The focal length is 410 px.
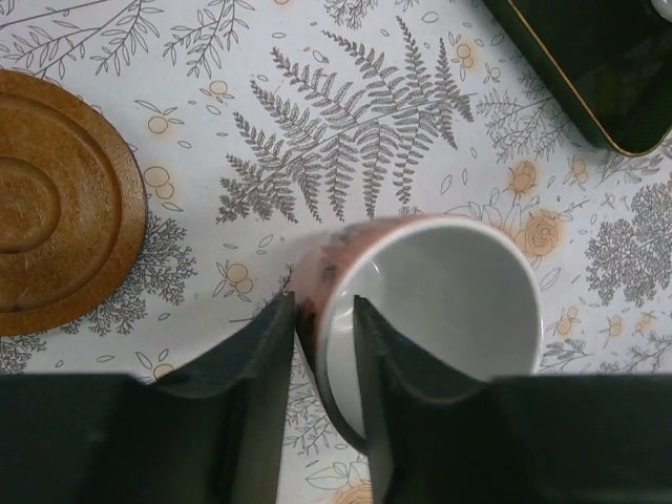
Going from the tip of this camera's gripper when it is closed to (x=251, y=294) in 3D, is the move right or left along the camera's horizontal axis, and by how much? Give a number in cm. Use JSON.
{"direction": "left", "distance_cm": 3.8}

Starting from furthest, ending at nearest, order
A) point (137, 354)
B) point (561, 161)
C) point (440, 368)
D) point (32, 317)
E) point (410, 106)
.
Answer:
1. point (561, 161)
2. point (410, 106)
3. point (137, 354)
4. point (32, 317)
5. point (440, 368)

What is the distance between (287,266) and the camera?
8.51 inches

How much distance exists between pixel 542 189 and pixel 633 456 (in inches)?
10.29

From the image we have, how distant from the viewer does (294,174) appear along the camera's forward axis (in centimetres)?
21.2

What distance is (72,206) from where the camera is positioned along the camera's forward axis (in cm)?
17.7

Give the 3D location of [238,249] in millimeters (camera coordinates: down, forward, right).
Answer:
(-3, 208, -45)

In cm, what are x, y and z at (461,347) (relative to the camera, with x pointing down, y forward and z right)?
(3.8, 17.2, 5.6)

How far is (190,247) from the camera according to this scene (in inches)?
7.91

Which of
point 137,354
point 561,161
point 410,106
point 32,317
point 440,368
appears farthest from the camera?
point 561,161

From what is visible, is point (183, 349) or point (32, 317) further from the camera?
point (183, 349)

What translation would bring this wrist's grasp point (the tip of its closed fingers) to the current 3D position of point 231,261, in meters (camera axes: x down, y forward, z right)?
(-0.015, 0.058, -0.047)

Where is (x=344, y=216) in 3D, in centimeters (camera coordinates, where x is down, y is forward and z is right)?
(-2.1, 22.2, 0.9)

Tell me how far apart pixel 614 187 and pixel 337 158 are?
19.8cm

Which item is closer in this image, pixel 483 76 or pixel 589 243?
pixel 483 76

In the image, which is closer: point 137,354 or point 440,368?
point 440,368

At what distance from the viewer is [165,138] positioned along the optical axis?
0.192m

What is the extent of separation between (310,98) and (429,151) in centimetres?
7.4

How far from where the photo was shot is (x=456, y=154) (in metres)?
0.238

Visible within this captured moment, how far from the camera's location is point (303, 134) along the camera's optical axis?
0.693 ft

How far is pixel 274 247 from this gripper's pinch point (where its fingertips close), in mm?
72

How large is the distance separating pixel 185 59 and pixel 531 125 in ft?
0.662

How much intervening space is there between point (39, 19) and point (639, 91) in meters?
0.344

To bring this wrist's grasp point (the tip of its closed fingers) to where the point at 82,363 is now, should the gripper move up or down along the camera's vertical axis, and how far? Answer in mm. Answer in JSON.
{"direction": "down", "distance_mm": 33}

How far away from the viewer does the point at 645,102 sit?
0.272 meters

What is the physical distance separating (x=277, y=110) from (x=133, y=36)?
0.072 m

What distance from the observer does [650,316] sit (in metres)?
0.299
